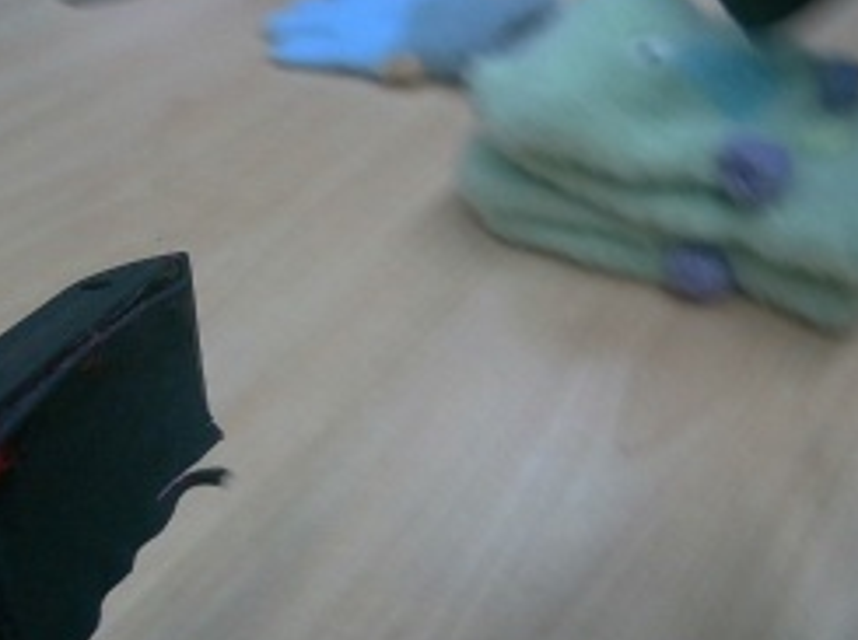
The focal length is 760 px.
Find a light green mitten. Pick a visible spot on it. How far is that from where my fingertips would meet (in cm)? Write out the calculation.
Where the fingertips would meet: at (562, 306), depth ~ 11.2 cm
Light green mitten: at (541, 218), depth ~ 19.4 cm
Ahead = object depth - fingertip depth = 19.4 - 11.2 = 8.2 cm
Right of the fingertips ~ 0.2 cm
Down from the fingertips ~ -1.8 cm
Straight-line distance = sqrt(ahead**2 + right**2 + down**2) = sqrt(8.2**2 + 0.2**2 + (-1.8)**2) = 8.4 cm
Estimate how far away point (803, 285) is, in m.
0.164
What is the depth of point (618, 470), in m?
0.147
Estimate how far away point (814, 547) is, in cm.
13.1
